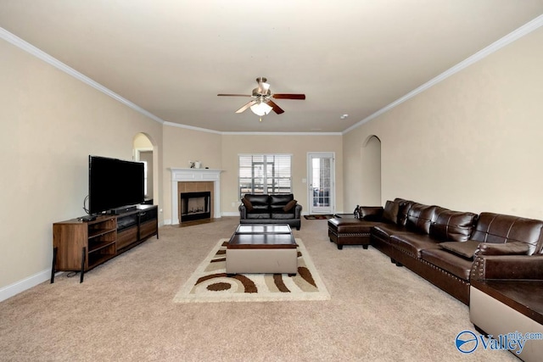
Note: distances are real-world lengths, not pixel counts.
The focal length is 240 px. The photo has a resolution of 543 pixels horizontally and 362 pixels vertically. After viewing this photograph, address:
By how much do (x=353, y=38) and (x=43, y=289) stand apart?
456cm

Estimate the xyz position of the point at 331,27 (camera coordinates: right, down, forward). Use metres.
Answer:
(0.61, -1.57, 2.43)

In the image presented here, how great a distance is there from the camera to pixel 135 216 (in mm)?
4273

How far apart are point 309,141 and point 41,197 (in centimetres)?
697

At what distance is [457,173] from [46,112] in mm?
5658

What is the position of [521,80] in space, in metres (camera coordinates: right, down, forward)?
(2.72, -1.10, 2.58)

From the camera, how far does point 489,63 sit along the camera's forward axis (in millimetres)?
2918

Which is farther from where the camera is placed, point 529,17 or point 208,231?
point 208,231

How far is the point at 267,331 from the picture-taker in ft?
6.59

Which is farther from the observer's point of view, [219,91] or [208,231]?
[208,231]

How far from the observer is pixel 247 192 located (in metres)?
8.23

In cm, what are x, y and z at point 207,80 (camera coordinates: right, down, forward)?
(-102, -159, 378)

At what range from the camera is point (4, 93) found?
2562 millimetres

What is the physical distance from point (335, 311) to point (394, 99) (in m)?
4.25

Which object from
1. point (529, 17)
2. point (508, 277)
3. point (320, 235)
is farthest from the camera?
point (320, 235)

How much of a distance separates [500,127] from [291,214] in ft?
13.4

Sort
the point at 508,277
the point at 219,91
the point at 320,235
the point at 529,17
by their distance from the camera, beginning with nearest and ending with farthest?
the point at 508,277
the point at 529,17
the point at 219,91
the point at 320,235

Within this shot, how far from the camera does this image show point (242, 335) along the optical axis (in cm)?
196

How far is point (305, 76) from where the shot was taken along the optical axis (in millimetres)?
3639

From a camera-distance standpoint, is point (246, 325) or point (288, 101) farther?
point (288, 101)

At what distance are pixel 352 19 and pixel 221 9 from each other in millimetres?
1250

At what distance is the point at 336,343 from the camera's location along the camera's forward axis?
73.1 inches

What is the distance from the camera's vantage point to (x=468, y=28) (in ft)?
8.13
